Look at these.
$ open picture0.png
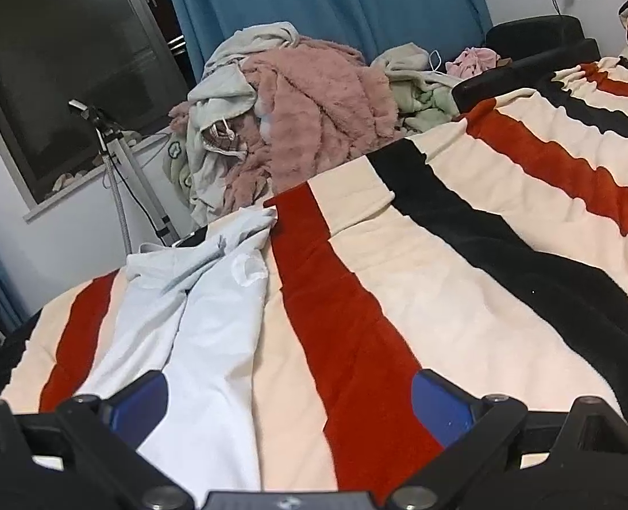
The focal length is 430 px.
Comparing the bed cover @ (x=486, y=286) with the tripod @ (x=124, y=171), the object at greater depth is the tripod.
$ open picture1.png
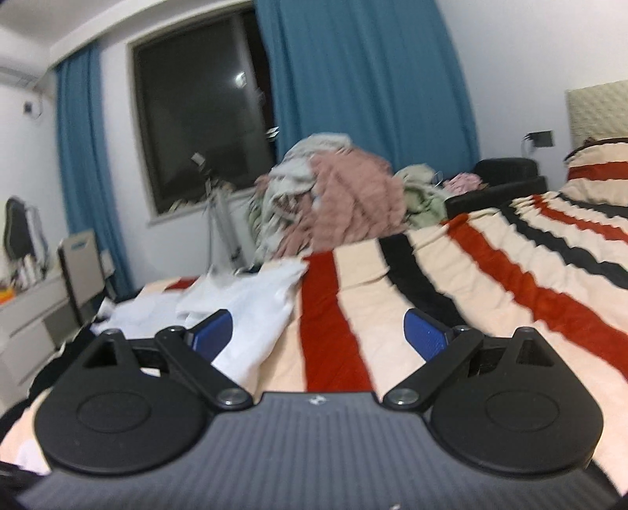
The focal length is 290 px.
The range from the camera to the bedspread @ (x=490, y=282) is 1.6 ft.
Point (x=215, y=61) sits 5.6 ft from the camera.
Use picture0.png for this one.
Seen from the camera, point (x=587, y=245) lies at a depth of 1.2 ft.
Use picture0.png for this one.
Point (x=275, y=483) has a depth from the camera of 0.9 ft.
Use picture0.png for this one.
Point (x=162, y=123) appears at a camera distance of 5.9 ft.
